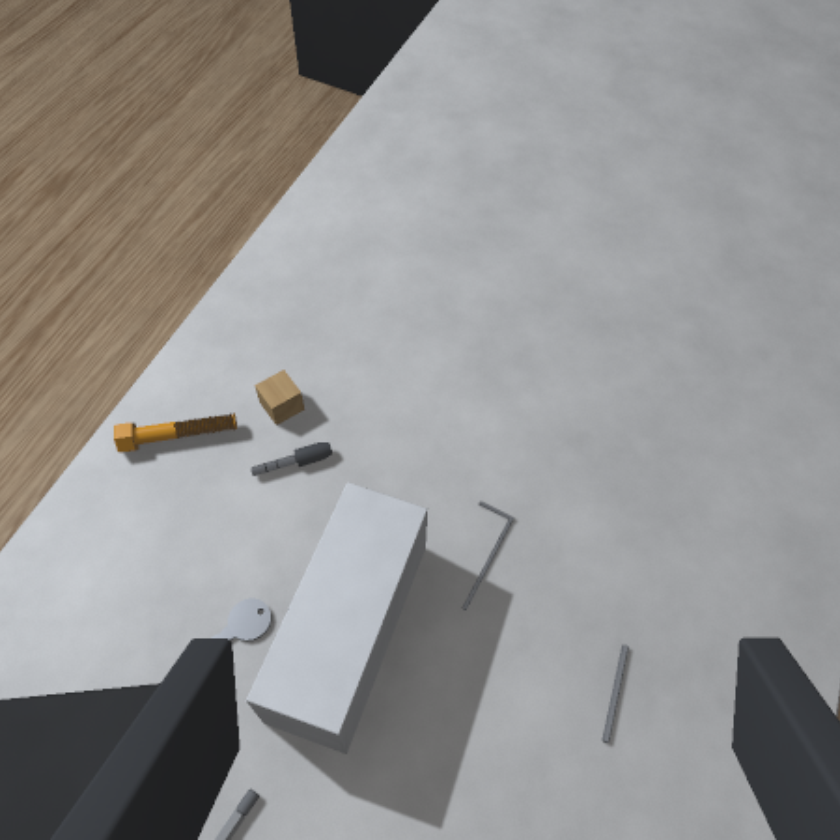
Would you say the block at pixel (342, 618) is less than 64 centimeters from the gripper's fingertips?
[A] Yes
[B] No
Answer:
[A]
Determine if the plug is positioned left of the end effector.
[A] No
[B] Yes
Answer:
[B]
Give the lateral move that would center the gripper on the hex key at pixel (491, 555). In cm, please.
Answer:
0.5 centimeters right
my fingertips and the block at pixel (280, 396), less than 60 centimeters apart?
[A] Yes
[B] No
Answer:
[A]
